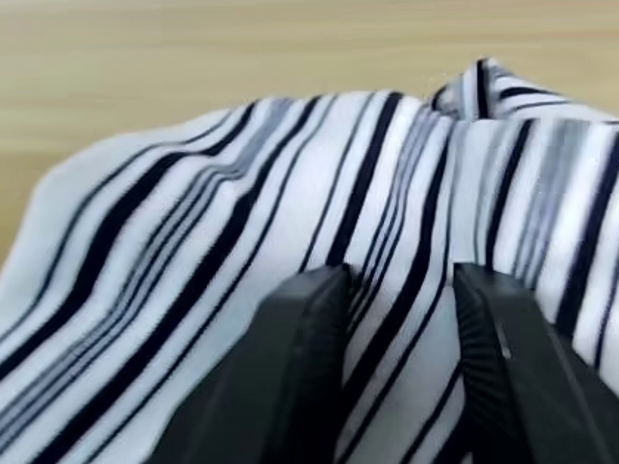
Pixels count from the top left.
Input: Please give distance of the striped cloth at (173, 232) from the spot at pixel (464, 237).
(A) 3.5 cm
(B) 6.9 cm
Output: (B) 6.9 cm
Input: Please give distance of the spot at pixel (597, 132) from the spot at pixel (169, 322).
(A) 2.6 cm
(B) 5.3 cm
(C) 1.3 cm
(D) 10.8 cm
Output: (D) 10.8 cm
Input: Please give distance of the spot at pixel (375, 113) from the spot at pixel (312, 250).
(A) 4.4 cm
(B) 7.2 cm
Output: (A) 4.4 cm
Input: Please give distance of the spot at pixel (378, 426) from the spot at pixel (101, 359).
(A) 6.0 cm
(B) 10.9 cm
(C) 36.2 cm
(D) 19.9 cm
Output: (A) 6.0 cm
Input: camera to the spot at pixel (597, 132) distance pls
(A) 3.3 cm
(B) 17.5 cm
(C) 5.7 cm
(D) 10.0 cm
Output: (D) 10.0 cm
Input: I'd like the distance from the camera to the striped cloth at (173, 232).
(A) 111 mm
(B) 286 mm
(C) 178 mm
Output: (A) 111 mm
